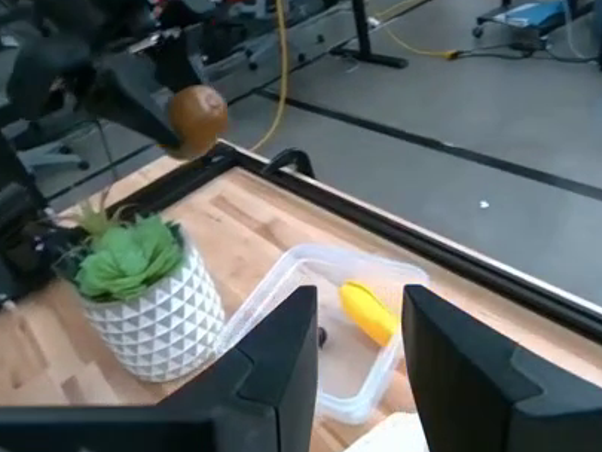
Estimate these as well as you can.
Is the gripper located left or right of the fruit at (x=195, y=115) in the camera view?
right
The tupperware at (x=283, y=281) stays still: does the gripper need to go right to line up with it?
no
In the camera image, is the tupperware at (x=283, y=281) up or down from the fruit at (x=195, y=115)?
down
Does pushing the gripper 200 millimeters ahead make its fingertips undershoot the tupperware at (x=283, y=281)?
yes
